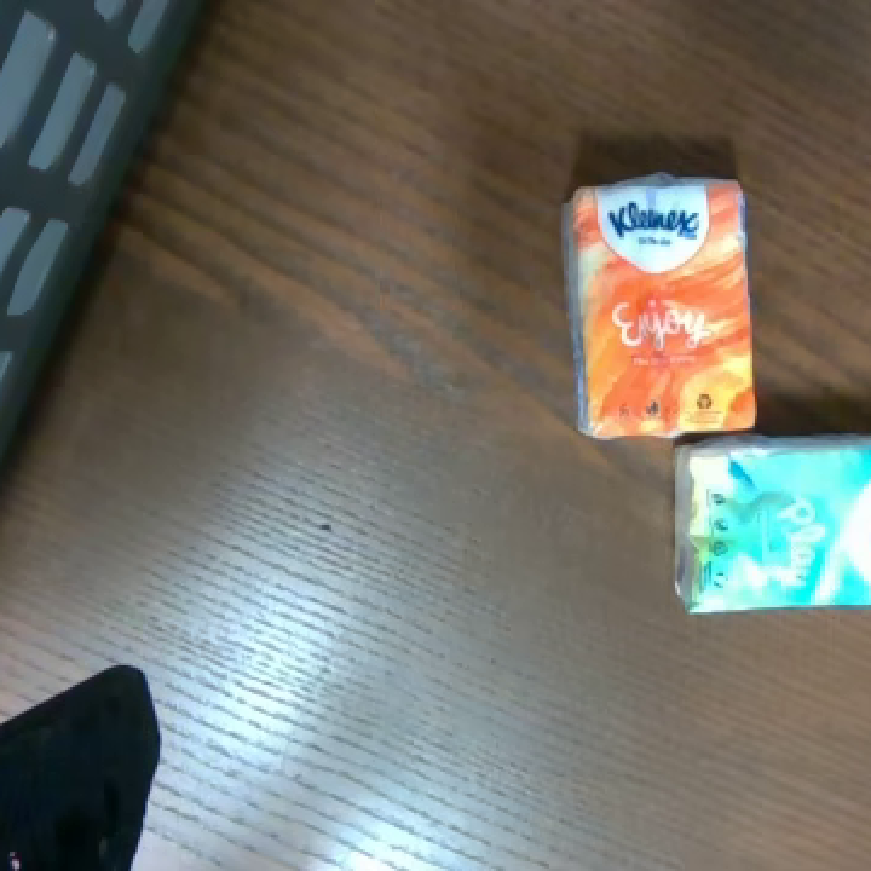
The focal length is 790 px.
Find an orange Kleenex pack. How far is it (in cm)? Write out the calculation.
Location: (652, 228)
Edges: (651, 178), (667, 436)
Size in pixels = sqrt((667 - 651)^2 + (436 - 178)^2) = 258 px
Real size ≈ 7.6 cm
Depth = focal length * real size / size in pixels = 790 * 7.6 / 258 = 23.3 cm
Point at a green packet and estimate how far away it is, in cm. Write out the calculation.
Location: (797, 506)
Edges: (798, 439), (798, 606)
Size in pixels = 606 - 439 = 167 px
Real size ≈ 5.1 cm
Depth = focal length * real size / size in pixels = 790 * 5.1 / 167 = 24.1 cm
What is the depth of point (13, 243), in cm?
18.3
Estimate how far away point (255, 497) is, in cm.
25.5
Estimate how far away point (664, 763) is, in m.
0.275
